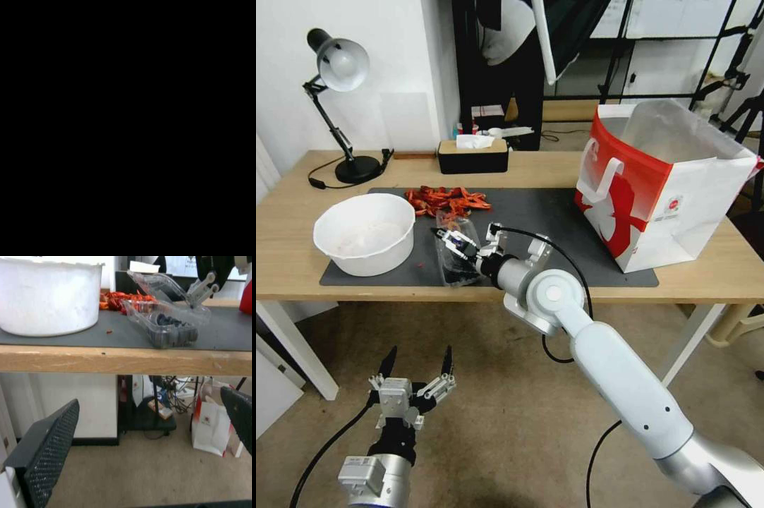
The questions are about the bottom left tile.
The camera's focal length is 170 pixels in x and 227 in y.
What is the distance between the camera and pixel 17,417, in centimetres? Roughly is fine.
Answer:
Approximately 111 centimetres.
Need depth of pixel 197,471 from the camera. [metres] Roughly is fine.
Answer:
The camera is 1.04 metres from pixel 197,471.
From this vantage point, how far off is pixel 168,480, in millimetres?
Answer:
Close to 997 millimetres.
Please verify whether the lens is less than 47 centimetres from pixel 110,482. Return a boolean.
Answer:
False
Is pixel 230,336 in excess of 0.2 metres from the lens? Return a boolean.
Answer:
True
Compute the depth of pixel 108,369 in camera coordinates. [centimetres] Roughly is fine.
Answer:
Around 26 centimetres.
